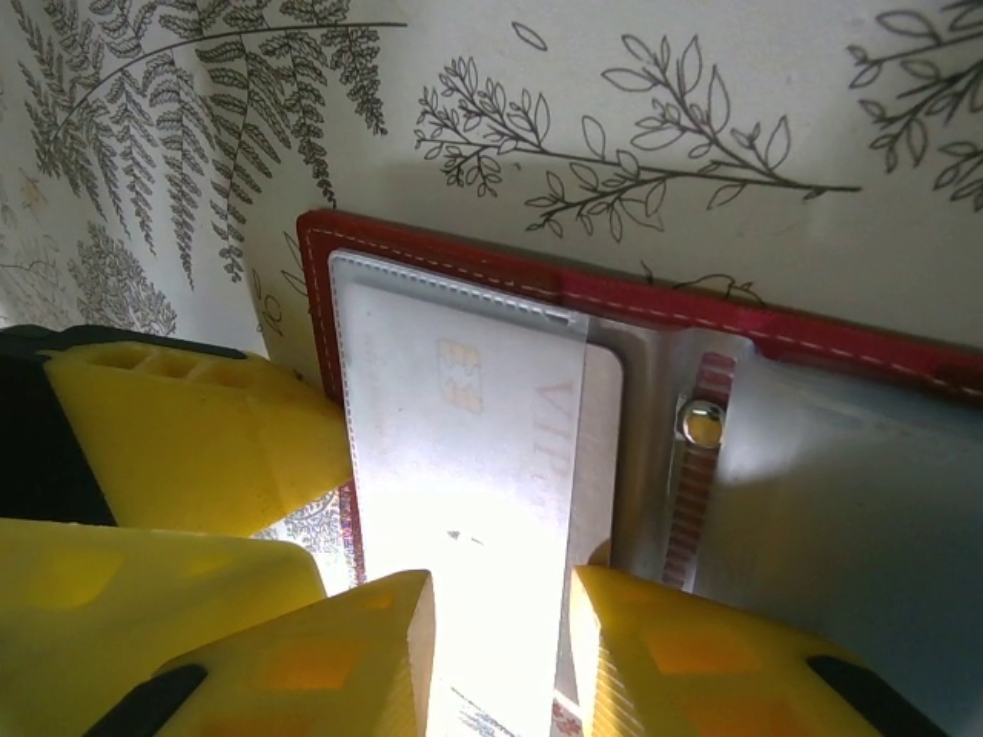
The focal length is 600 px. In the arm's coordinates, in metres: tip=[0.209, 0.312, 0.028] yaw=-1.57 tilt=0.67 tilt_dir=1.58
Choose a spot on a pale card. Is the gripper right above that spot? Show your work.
Pale card: pixel (463, 462)
Where the gripper would land: (538, 561)
Error right in the picture ~ -0.016 m
Error up in the picture ~ 0.013 m
Picture right, in the arm's axes = (cos(yaw), sin(yaw)) = (cos(-1.57), sin(-1.57)) = (0.001, -1.000)
Picture up, in the arm's axes = (-sin(yaw), cos(yaw)) = (1.000, 0.001)
Move = error right * picture right + error up * picture up = -0.016 * (0.001, -1.000) + 0.013 * (1.000, 0.001) = (0.013, 0.016) m
Goal = tip + move = (0.209, 0.312) + (0.013, 0.016) = (0.222, 0.328) m
Length of the move = sqrt(0.013**2 + 0.016**2) = 0.021 m
Lined up (within 0.02 m)? 0.021 >= 0.02, so no
